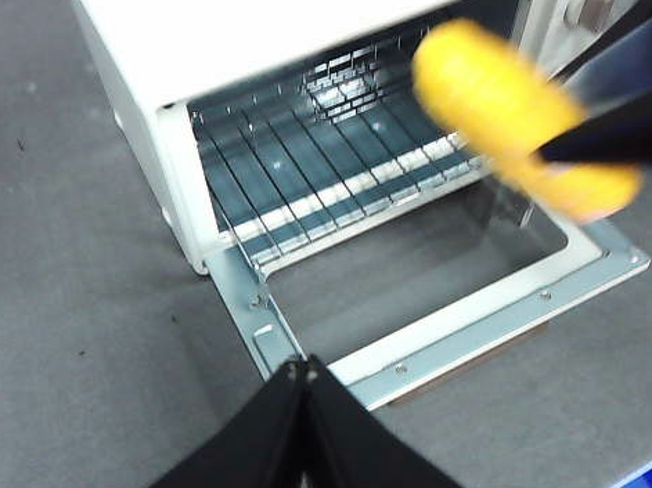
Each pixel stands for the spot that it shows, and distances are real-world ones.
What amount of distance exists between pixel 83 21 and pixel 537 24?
1.050 feet

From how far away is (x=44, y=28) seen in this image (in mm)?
699

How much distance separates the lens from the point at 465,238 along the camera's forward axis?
0.530 metres

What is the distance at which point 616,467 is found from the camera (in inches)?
16.63

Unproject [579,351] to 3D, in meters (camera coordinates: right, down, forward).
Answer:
(0.186, 0.079, 0.470)

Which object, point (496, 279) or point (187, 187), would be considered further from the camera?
point (496, 279)

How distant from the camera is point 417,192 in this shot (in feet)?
1.725

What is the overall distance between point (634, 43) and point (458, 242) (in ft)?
0.956

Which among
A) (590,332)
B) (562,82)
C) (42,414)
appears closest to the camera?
(562,82)

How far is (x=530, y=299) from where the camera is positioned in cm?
44.8

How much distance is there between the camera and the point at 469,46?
0.247 metres

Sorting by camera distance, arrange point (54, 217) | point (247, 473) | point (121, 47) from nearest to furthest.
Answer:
point (247, 473) → point (121, 47) → point (54, 217)

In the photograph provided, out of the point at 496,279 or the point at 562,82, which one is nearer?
the point at 562,82

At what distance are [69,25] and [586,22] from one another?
53.6 cm

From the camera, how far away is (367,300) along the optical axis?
49.9 cm

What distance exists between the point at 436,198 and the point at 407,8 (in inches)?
8.09

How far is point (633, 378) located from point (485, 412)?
0.111 m

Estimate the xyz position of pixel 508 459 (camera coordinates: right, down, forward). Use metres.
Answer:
(0.122, 0.145, 0.426)

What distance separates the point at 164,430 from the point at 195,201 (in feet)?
0.538

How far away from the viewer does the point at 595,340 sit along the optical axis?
47.5 centimetres

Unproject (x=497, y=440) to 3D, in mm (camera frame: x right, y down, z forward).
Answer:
(117, 134, 434)

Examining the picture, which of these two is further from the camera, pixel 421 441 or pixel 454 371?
pixel 454 371

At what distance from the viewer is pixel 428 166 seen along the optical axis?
1.750 feet
